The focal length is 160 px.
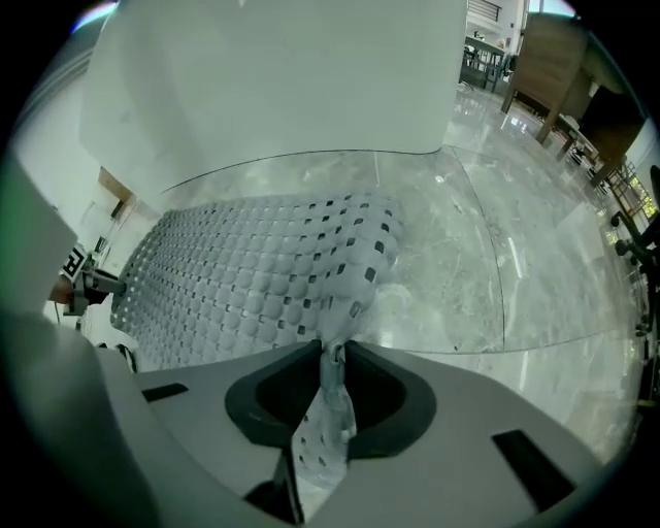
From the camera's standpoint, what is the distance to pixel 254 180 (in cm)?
28.0

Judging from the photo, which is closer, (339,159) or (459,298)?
(459,298)

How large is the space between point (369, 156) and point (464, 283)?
0.261 meters

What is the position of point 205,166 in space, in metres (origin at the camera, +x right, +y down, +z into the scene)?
(-0.379, -0.292, 0.338)

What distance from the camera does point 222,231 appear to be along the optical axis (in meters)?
0.216

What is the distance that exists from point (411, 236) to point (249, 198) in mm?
267

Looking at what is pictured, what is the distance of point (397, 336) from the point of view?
5.44 inches

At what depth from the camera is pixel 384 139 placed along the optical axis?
23.5cm

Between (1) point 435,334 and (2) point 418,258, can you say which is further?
(2) point 418,258

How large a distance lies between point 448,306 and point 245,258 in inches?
9.57

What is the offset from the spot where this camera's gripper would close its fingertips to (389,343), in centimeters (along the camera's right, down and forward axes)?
(6.2, 2.4, 3.1)

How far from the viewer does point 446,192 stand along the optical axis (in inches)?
7.78

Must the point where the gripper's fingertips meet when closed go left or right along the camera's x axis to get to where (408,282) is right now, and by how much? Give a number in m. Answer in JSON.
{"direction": "right", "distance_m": 0.089}

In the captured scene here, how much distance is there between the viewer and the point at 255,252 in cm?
18.4

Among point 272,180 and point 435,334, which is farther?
point 272,180

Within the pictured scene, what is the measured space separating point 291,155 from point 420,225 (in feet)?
0.989

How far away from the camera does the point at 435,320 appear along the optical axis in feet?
0.454

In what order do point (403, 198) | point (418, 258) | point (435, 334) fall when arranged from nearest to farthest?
point (435, 334) < point (418, 258) < point (403, 198)

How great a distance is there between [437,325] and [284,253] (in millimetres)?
186

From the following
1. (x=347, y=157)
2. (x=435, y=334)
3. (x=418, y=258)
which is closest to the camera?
(x=435, y=334)

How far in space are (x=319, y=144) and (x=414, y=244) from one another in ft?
0.888

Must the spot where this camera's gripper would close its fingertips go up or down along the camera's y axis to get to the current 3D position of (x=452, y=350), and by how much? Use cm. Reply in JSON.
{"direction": "down", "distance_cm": 3.4}

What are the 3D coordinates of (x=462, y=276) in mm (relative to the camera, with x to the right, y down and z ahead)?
(150, 14, 149)

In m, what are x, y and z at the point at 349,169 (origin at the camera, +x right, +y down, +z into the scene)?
(0.027, -0.164, 0.243)

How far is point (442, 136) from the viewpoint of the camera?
0.214 m

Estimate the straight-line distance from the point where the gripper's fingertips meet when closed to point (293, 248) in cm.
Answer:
10.8

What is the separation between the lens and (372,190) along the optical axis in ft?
0.709
